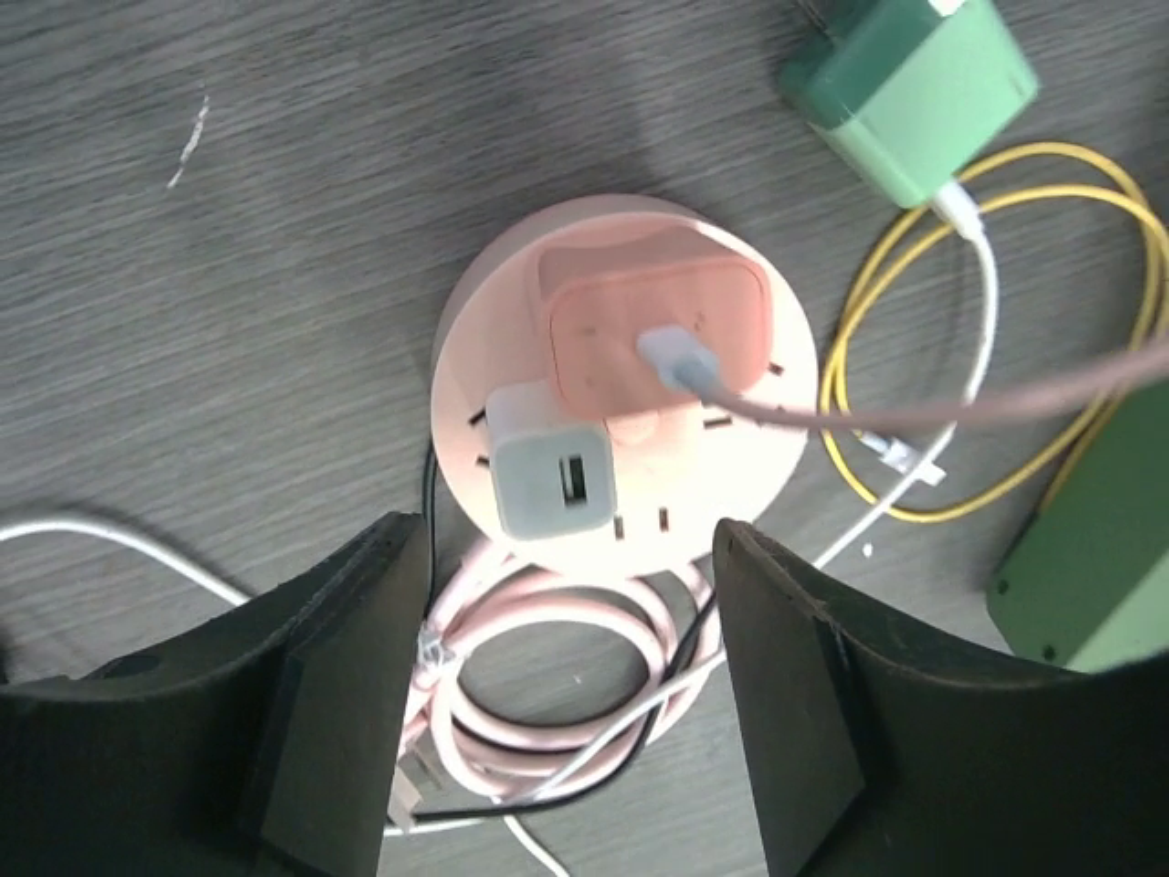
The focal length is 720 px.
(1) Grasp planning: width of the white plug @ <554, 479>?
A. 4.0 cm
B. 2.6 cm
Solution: B
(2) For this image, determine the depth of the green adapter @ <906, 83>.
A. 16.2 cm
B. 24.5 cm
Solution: A
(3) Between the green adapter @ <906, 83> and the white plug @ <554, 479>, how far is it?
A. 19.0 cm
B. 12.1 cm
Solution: B
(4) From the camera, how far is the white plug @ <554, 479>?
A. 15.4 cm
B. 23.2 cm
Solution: A
